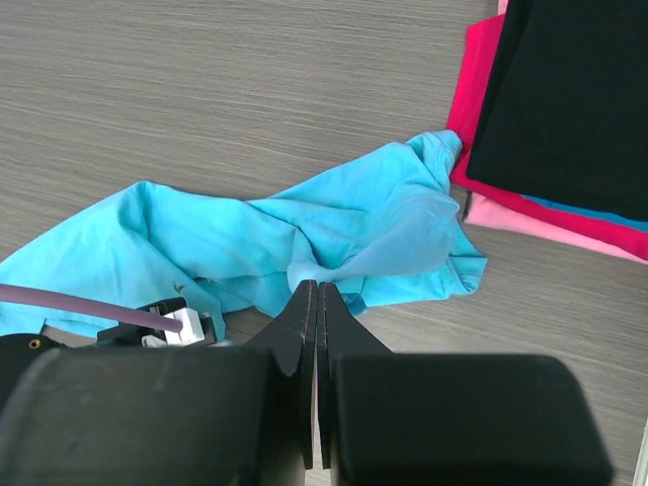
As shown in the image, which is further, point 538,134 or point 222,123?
point 222,123

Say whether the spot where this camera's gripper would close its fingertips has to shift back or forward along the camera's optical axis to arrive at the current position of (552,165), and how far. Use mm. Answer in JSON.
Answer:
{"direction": "forward", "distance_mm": 117}

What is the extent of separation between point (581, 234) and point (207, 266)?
33.3cm

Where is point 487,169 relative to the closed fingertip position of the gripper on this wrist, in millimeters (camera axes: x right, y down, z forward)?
(117, -69, 129)

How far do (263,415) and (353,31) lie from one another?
43.8 cm

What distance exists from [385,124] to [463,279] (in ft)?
0.553

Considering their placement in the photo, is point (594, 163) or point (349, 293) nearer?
point (594, 163)

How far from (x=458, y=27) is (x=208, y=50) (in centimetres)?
26.7

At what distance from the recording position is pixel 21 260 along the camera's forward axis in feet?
1.470

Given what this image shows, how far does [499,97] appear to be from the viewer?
278 millimetres

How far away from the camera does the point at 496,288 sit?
1.173ft

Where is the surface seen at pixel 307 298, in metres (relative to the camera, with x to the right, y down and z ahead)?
(-0.006, 0.017, 0.121)

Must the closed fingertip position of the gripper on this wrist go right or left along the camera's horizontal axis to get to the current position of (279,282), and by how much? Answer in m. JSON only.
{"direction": "left", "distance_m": 0.041}

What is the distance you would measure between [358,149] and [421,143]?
0.069m

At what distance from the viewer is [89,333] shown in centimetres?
43.2

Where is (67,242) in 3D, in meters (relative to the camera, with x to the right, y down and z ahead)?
(-0.283, 0.000, 0.430)

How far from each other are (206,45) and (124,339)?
33.0 cm

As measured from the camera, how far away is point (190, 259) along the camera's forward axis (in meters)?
0.390

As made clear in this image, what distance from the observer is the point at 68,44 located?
1.572 ft

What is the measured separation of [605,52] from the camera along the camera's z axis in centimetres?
25.8

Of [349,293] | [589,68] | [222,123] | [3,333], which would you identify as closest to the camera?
[589,68]

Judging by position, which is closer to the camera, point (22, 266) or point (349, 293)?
point (349, 293)

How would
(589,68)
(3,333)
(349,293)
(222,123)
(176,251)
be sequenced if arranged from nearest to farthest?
(589,68) → (349,293) → (176,251) → (222,123) → (3,333)

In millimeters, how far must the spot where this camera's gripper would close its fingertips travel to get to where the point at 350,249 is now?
199

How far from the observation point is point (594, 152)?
0.261 m

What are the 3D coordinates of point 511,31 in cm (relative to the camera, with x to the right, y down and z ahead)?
(14.4, -16.3, 30.4)

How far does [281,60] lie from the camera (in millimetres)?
421
